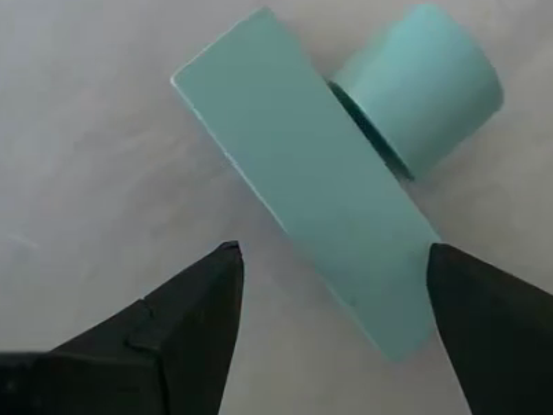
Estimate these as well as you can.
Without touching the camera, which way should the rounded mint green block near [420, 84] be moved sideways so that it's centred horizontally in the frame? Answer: left
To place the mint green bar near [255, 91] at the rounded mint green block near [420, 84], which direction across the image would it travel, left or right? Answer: right
